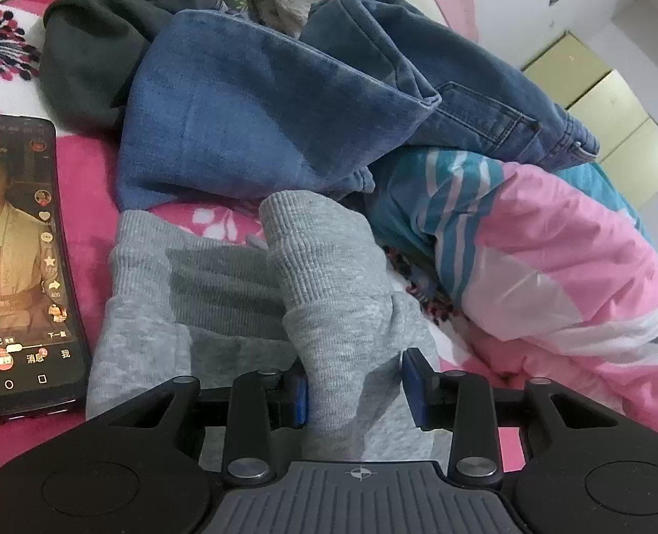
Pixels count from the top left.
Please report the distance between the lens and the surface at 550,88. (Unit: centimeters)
168.9 cm.

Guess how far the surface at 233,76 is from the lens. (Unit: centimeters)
21.0 cm.

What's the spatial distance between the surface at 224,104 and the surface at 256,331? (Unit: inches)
5.5 in.

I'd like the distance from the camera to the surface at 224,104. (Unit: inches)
8.4 in.

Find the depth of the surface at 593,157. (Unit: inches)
12.7 in.

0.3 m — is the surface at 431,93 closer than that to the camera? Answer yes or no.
Yes.

